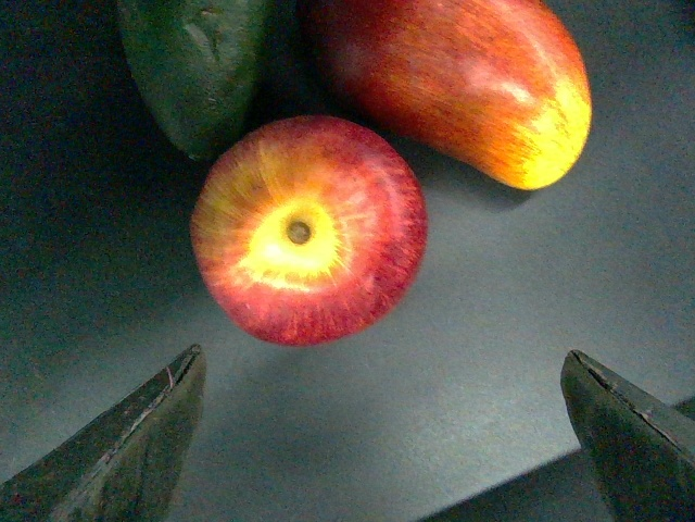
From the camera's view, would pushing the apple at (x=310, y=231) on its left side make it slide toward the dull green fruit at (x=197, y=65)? No
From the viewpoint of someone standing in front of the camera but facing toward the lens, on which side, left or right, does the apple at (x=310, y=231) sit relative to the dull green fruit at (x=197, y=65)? Left
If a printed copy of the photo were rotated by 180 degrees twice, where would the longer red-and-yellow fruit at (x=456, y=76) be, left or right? Right
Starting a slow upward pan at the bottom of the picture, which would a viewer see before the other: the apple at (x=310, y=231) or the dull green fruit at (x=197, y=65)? The apple
